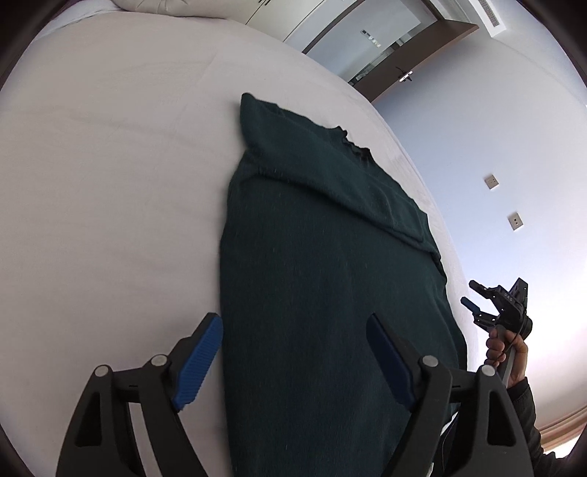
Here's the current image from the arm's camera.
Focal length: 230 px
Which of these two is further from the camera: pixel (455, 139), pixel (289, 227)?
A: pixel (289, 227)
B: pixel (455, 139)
B
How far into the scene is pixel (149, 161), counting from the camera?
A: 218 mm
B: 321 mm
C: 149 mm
C
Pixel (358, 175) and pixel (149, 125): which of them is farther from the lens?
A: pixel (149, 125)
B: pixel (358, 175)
B
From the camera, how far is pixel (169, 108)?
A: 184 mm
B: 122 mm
A
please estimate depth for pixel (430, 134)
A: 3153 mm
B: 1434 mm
B
